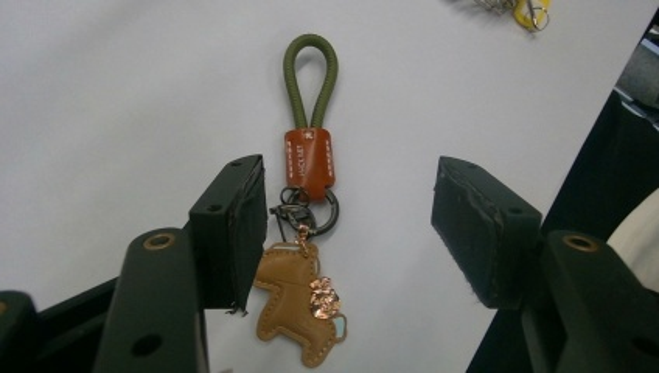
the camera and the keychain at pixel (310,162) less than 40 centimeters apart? Yes
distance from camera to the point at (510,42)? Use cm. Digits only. 25.3
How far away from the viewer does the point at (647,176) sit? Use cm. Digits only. 31.6
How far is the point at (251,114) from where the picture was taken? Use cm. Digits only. 19.5
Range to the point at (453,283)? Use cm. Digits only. 18.1
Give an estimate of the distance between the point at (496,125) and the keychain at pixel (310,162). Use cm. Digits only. 13.2
